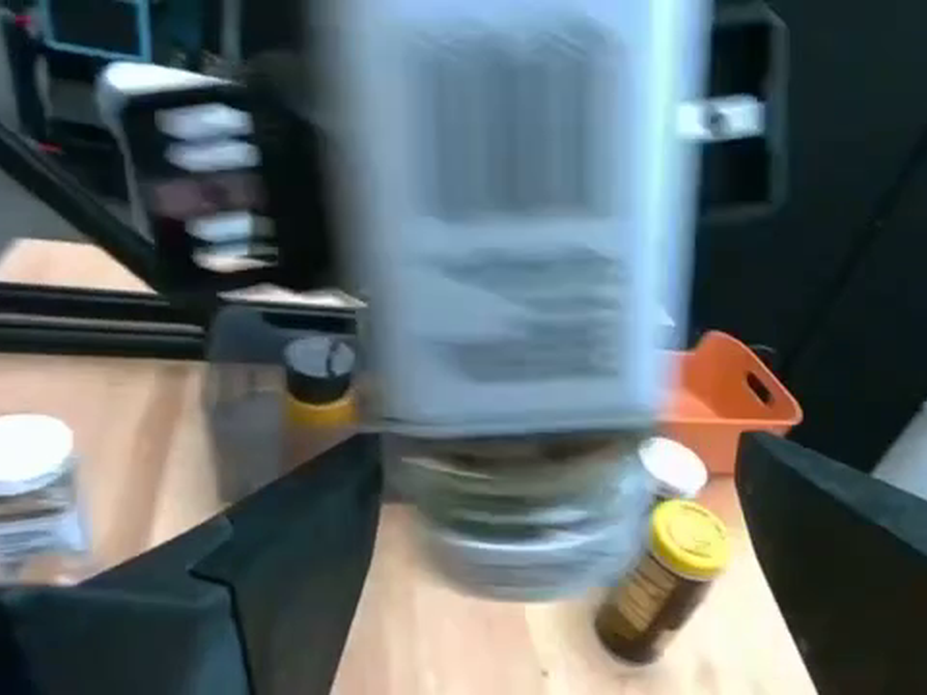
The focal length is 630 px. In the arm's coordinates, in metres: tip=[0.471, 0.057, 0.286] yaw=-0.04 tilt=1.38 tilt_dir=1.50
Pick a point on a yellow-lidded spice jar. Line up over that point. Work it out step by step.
Yellow-lidded spice jar: pixel (646, 609)
Spot straight below the gripper: (559, 456)
Offset right in the picture ≈ 0.124 m
Offset up in the picture ≈ 0.156 m (measured in the arm's xy plane; from this camera angle, the point appears below the landing spot)
Picture right, in the arm's axes = (cos(yaw), sin(yaw)) = (cos(-0.04), sin(-0.04)) = (0.999, -0.040)
Picture up, in the arm's axes = (-sin(yaw), cos(yaw)) = (0.040, 0.999)
Move = offset right × picture right + offset up × picture up = 0.124 × (0.999, -0.040) + 0.156 × (0.040, 0.999) = (0.130, 0.151) m
Goal = tip + move = (0.471, 0.057) + (0.130, 0.151) = (0.601, 0.208) m
Length of the move = √(0.130² + 0.151²) = 0.199 m
Lined up before the move (within 0.02 m)? 0.199 ≥ 0.02, so no
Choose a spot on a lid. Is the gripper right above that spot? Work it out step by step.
Lid: pixel (12, 454)
Spot straight below the gripper: (559, 456)
Offset right in the picture ≈ -0.218 m
Offset up in the picture ≈ 0.143 m
Picture right, in the arm's axes = (cos(yaw), sin(yaw)) = (cos(-0.04), sin(-0.04)) = (0.999, -0.040)
Picture up, in the arm's axes = (-sin(yaw), cos(yaw)) = (0.040, 0.999)
Move = offset right × picture right + offset up × picture up = -0.218 × (0.999, -0.040) + 0.143 × (0.040, 0.999) = (-0.212, 0.152) m
Goal = tip + move = (0.471, 0.057) + (-0.212, 0.152) = (0.259, 0.209) m
Length of the move = √((-0.212)² + 0.152²) = 0.261 m
Lined up (within 0.02 m)? 0.261 ≥ 0.02, so no
